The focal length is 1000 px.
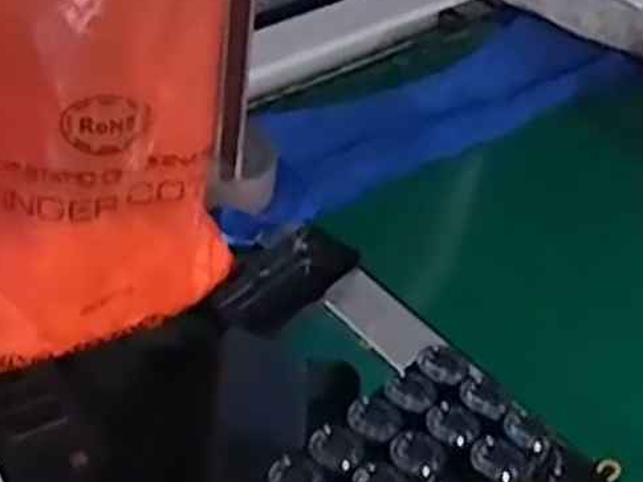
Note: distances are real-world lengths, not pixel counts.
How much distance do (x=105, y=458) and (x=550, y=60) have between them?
0.56 m

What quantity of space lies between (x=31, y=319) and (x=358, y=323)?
0.726 ft

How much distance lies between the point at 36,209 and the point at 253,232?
211 millimetres

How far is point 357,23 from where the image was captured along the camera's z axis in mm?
960

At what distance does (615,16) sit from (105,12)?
600mm

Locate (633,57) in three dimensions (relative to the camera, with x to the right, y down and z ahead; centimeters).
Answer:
(27.3, -16.1, 90.9)

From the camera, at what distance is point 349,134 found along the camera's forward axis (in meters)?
0.81

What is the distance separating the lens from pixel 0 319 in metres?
0.56

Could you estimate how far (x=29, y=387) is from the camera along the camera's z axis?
539 millimetres

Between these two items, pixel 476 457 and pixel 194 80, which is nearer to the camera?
pixel 476 457

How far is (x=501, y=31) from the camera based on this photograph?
943mm

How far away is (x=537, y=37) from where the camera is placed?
0.93 meters

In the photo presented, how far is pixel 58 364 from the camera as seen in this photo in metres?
0.57

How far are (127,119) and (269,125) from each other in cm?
31.8

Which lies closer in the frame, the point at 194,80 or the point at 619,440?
the point at 194,80

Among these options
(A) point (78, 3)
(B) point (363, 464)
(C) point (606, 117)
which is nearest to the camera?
(B) point (363, 464)

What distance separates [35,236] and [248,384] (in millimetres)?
174

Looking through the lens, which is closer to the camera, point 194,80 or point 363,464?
point 363,464

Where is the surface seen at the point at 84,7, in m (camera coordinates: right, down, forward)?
(-0.116, -0.114, 0.484)

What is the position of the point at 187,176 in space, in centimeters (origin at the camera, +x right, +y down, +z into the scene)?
(-7.3, -3.5, 54.5)

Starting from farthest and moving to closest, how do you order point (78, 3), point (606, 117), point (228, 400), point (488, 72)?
point (606, 117)
point (488, 72)
point (228, 400)
point (78, 3)

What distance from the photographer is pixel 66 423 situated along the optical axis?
52.0 centimetres

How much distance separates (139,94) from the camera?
1.657 feet
